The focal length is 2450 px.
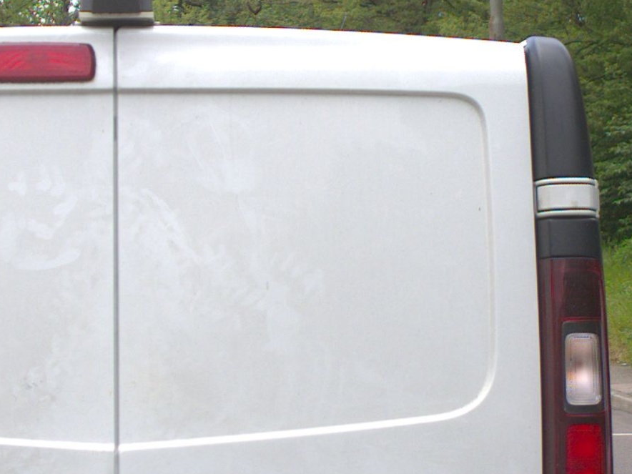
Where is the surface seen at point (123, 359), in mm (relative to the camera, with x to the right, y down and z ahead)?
(-340, 216, 4304)

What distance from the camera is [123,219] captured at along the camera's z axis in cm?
432

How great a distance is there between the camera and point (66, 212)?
429 cm

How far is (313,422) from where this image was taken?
428 centimetres

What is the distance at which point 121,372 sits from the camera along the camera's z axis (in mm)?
4243

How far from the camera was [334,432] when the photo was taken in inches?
168

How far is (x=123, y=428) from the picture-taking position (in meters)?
4.24

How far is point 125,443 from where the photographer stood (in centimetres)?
429

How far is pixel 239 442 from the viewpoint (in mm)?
4279

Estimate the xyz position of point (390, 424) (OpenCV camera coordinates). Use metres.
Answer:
(0.13, 0.33, 4.30)

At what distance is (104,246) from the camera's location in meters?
4.32
